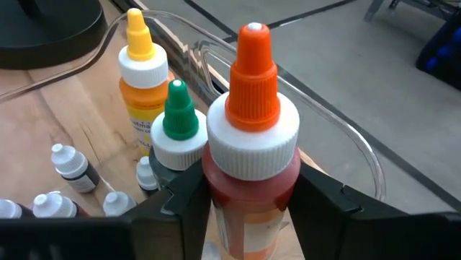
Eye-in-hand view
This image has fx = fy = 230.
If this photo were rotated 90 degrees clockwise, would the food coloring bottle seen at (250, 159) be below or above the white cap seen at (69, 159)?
below
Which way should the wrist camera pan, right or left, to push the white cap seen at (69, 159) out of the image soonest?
right
